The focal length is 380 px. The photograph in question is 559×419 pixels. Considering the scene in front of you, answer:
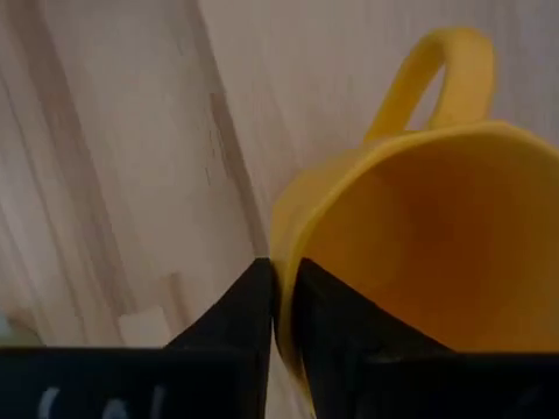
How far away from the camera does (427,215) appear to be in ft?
0.547

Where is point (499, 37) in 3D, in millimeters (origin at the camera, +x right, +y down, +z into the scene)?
(194, -152, 346)

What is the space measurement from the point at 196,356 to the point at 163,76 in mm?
319

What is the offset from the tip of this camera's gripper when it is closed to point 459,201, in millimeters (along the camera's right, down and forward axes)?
(67, -23, 42)

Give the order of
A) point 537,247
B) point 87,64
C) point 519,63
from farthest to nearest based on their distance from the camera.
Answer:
point 519,63 > point 87,64 > point 537,247

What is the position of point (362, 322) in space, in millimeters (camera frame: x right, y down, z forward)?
(15, 20, 69)

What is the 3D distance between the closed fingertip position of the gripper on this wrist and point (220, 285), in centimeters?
23.8

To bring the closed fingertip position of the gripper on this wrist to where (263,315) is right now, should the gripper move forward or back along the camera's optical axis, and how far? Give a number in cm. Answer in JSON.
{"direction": "back", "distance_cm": 3.9}

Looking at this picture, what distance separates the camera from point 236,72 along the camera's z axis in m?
0.320

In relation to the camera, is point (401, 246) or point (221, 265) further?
point (221, 265)

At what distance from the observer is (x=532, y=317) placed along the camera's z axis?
12.8 centimetres

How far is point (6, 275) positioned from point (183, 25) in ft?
0.868

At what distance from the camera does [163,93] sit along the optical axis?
31.4 centimetres

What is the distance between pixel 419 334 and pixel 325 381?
24 mm

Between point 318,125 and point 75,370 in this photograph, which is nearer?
point 75,370

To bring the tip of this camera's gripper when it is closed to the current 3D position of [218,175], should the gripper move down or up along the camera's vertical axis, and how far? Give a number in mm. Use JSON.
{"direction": "up", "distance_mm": 50}

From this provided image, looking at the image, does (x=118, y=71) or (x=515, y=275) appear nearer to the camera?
(x=515, y=275)

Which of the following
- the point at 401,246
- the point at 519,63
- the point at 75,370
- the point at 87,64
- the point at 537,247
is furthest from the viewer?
the point at 519,63

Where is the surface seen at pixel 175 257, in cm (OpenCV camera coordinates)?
(-9.3, 4.3, 32.9)

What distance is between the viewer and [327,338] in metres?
0.075

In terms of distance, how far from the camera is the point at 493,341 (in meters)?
0.133

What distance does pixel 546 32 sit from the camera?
0.351m

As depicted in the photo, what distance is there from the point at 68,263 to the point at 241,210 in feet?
0.522

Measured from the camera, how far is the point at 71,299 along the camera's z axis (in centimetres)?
32.0

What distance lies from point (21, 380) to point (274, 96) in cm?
31.6

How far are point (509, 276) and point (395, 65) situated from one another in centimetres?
24.9

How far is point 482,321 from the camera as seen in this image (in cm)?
14.0
